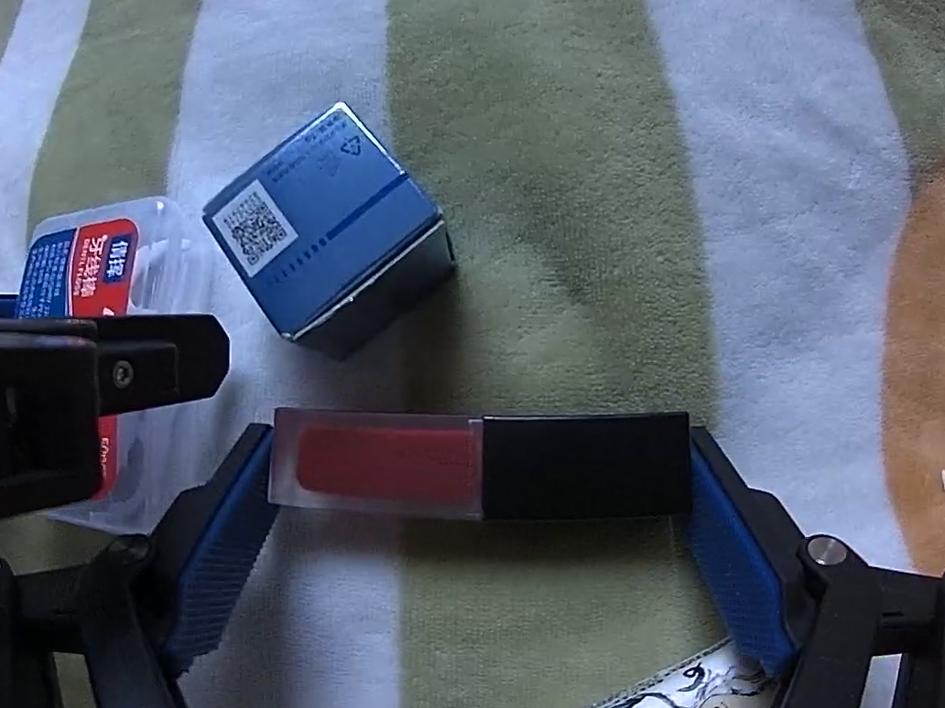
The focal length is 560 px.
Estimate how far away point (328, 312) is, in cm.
9.5
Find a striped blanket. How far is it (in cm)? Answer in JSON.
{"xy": [780, 71], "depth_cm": 11.7}
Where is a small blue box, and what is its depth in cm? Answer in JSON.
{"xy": [332, 236], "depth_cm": 9.7}
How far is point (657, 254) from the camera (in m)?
0.115
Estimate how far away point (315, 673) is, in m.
0.094
